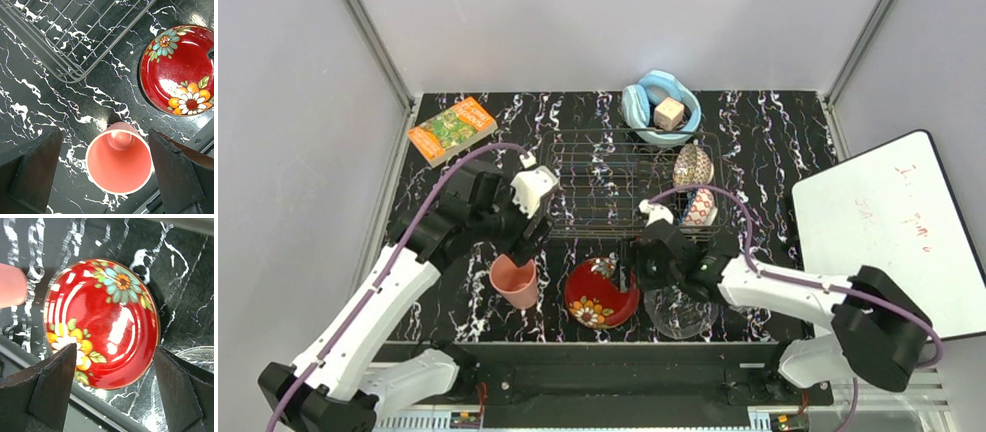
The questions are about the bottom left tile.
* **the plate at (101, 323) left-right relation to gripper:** left
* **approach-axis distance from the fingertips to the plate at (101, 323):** 63 millimeters
